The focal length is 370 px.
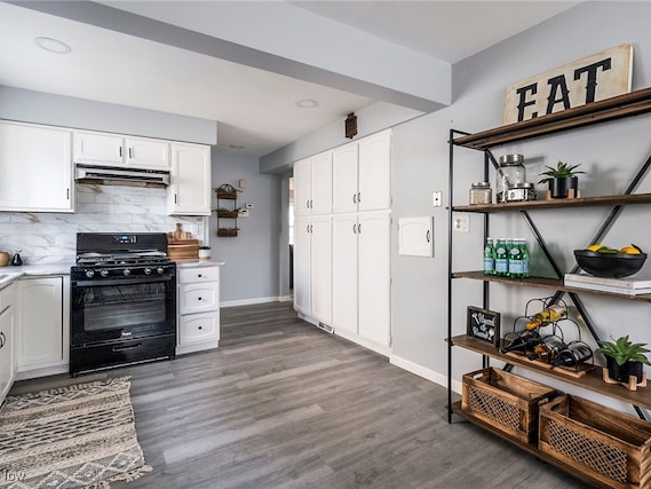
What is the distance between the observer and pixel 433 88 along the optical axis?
8.63ft

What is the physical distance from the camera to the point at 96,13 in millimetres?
1590

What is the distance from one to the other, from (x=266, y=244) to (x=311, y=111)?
290 centimetres

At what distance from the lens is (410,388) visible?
2809mm

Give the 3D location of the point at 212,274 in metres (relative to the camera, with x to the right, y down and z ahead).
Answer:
(-1.16, 0.31, 3.76)

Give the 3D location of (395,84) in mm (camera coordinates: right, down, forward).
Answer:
(462, -1060, 2418)

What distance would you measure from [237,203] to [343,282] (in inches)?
103

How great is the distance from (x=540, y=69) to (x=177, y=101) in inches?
116

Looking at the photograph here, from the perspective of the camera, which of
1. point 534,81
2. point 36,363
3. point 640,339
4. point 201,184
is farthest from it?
point 201,184

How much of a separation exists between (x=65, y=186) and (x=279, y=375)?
2595mm

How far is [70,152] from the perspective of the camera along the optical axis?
3.37 meters

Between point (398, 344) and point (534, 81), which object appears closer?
point (534, 81)

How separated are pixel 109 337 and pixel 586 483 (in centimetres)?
348

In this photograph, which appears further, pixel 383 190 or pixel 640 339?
pixel 383 190

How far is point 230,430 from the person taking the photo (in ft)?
7.38

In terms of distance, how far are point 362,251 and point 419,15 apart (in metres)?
2.17

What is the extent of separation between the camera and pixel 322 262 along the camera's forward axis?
4.47 metres

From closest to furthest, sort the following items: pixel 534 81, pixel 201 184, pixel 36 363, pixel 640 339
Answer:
pixel 640 339, pixel 534 81, pixel 36 363, pixel 201 184

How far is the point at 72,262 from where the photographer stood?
3.59 m

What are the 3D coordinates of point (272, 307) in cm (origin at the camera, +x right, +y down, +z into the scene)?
(-83, 99, 575)

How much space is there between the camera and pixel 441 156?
2.83 m

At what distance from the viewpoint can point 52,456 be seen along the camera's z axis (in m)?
1.98

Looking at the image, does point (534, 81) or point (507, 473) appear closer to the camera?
point (507, 473)
